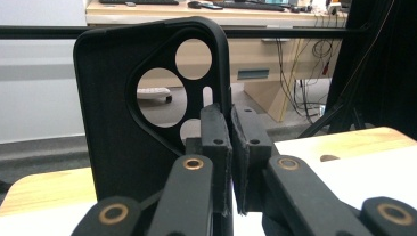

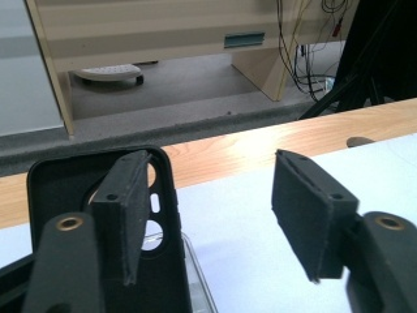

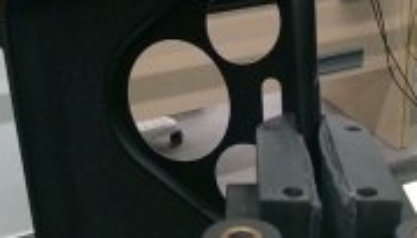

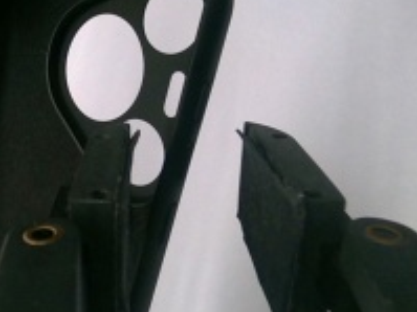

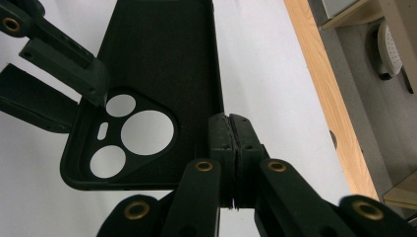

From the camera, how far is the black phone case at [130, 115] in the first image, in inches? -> 6.3 inches
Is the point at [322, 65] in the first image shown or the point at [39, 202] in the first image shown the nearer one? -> The point at [39, 202] in the first image shown
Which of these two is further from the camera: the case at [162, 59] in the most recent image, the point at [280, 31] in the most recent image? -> The point at [280, 31] in the most recent image
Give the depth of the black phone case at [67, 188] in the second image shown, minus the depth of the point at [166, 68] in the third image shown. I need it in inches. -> -50.7 inches
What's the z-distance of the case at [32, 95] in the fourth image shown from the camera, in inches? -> 4.9 inches
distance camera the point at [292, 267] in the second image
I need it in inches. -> 9.5 inches
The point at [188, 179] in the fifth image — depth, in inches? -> 2.5 inches
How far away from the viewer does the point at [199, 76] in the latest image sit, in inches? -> 4.7 inches
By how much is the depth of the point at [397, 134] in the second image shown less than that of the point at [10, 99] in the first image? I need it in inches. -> 28.5 inches
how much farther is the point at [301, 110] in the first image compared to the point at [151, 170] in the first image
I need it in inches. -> 65.9 inches
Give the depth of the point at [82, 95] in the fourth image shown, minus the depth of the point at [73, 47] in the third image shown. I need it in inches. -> 10.2 inches
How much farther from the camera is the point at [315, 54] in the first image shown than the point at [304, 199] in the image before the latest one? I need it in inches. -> 60.8 inches
